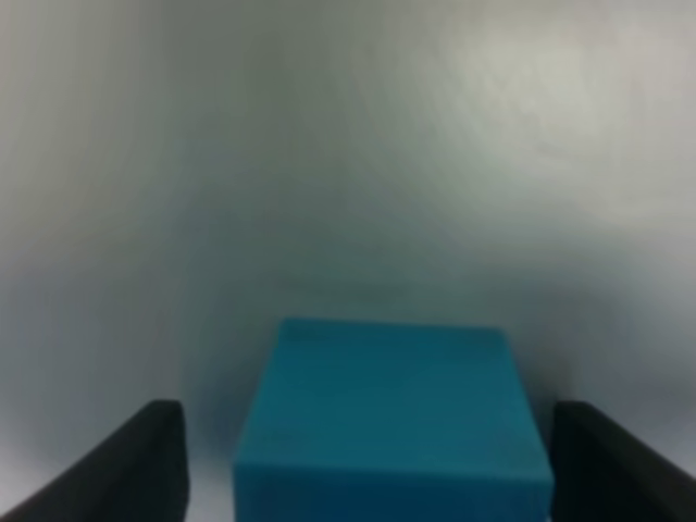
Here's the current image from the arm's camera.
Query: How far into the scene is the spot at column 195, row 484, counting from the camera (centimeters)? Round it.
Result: 13
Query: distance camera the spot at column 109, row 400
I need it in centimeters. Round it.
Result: 12
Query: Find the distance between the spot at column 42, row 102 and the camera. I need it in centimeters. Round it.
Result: 10
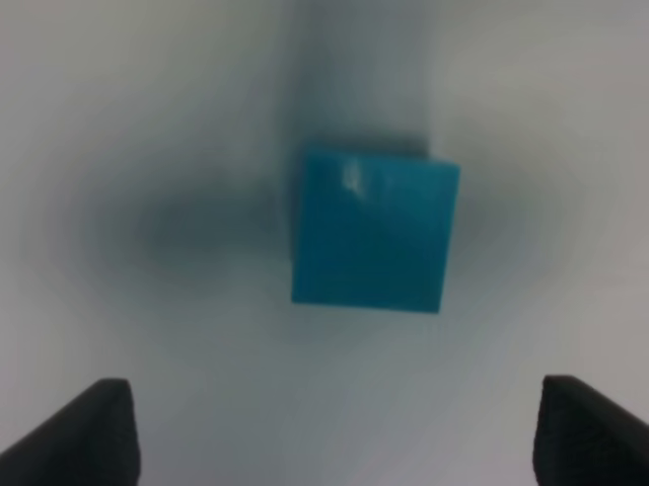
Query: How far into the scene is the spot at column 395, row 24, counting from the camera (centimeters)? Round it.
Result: 17
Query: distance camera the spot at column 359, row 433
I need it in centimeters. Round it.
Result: 19
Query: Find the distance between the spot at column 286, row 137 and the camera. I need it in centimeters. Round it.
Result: 17
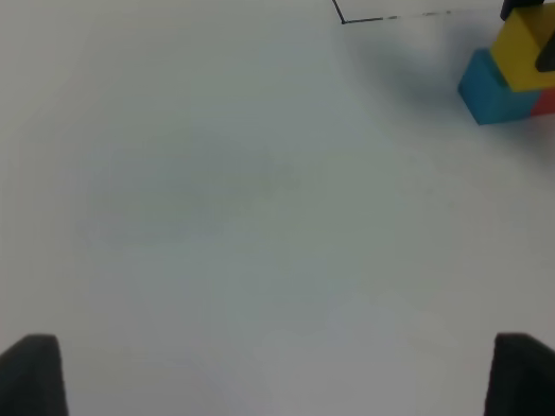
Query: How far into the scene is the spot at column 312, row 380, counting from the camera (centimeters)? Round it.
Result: 35
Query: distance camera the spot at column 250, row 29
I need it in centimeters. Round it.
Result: 49
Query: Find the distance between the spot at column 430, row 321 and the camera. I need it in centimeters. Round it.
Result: 37
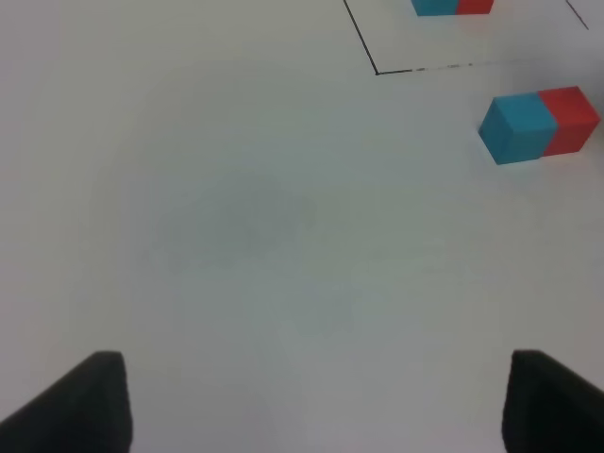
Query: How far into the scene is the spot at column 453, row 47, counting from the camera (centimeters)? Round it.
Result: 55
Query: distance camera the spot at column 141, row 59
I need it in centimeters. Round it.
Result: 49
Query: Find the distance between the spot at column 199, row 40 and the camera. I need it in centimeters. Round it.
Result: 51
